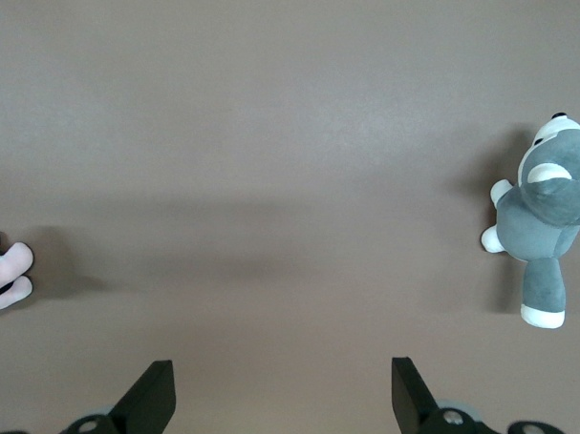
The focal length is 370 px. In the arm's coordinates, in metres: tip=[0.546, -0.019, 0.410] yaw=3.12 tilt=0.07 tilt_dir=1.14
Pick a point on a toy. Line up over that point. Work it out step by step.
Toy: at (559, 196)
Where the gripper would land: (305, 222)
Gap right in the picture: about 0.289 m
Gap up in the picture: about 0.049 m
Picture right, in the arm's axes = (cos(yaw), sin(yaw)) = (cos(3.12), sin(3.12)) = (-1.000, 0.022)
Picture up, in the arm's axes = (-sin(yaw), cos(yaw)) = (-0.022, -1.000)
Move = gap right * picture right + gap up * picture up = 0.289 * (-1.000, 0.022) + 0.049 * (-0.022, -1.000) = (-0.290, -0.043) m
Goal = tip + move = (0.546, -0.019) + (-0.290, -0.043) = (0.256, -0.062) m
Distance to move = sqrt((-0.290)^2 + (-0.043)^2) = 0.293 m
Lined up already (within 0.02 m)? 0.293 >= 0.02, so no
